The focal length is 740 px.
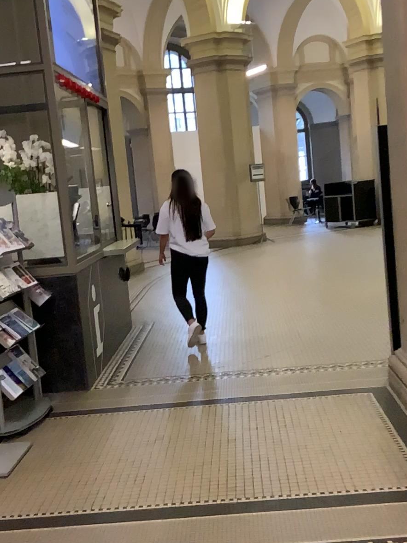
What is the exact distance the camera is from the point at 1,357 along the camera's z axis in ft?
15.3

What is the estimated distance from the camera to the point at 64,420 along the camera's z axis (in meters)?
4.93

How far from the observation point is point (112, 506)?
358 centimetres

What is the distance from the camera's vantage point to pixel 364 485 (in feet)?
11.6

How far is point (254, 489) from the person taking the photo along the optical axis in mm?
3610

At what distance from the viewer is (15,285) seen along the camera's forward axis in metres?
4.84
